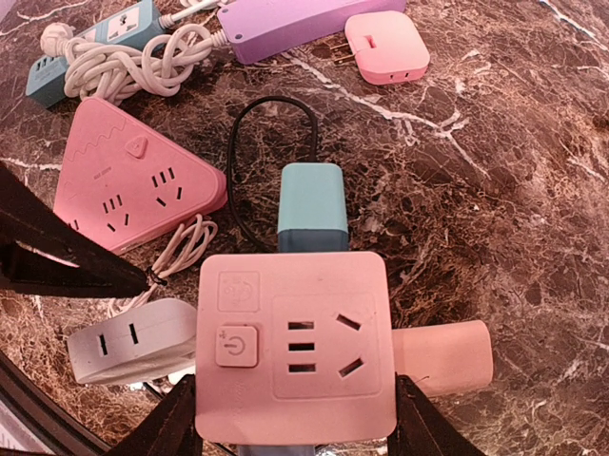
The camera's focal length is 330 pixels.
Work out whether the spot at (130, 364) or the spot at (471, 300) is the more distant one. The spot at (471, 300), by depth.
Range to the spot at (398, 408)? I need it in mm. 85 mm.
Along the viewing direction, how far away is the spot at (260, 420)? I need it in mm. The spot at (260, 420) sits about 80 mm away.
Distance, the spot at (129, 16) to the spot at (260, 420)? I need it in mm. Approximately 326 mm.
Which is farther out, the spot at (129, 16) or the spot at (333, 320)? Probably the spot at (129, 16).
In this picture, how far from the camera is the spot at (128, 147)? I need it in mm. Estimated at 192 mm.
